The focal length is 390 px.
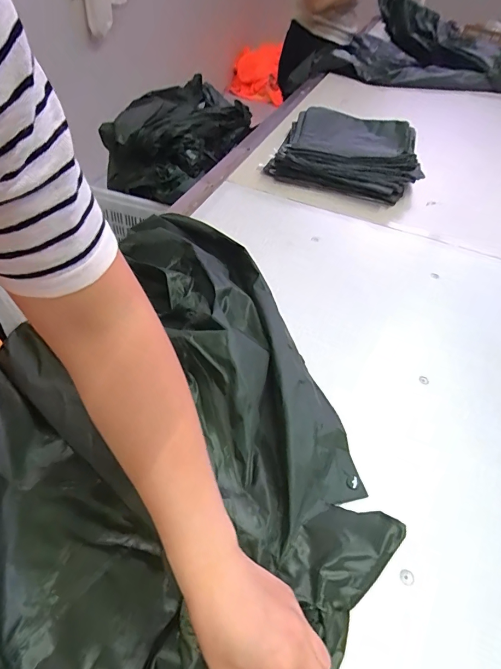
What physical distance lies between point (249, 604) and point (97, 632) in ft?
0.486

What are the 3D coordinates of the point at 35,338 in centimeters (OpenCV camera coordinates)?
(-26.9, 0.5, 48.6)

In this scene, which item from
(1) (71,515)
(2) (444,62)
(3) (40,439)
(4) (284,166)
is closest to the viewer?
(1) (71,515)

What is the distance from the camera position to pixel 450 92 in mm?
1405

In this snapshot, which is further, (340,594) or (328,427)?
(328,427)

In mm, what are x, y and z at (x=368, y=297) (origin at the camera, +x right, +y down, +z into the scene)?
(211, -66, 694)

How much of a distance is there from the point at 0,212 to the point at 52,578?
0.307 meters

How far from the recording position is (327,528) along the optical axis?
14.11 inches

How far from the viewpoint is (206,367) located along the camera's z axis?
0.441 metres

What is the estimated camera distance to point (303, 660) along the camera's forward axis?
0.841 ft

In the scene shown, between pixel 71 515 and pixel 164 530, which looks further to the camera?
pixel 71 515

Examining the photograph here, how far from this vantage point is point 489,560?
401mm

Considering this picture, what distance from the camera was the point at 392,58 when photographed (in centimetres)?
151.1

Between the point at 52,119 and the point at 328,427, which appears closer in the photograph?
the point at 52,119

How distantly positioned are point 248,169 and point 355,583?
797 mm

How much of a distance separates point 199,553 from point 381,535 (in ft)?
0.554

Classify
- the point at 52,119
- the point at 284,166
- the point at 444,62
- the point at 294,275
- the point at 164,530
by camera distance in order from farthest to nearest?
1. the point at 444,62
2. the point at 284,166
3. the point at 294,275
4. the point at 164,530
5. the point at 52,119

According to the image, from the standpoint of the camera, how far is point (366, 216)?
0.800m

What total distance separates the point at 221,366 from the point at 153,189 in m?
1.221

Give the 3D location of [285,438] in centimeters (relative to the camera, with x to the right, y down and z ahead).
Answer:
(3.7, 11.0, 41.2)

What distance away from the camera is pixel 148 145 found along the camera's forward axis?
150.3 cm

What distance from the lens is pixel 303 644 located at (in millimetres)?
263

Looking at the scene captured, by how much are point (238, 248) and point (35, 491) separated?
410 millimetres
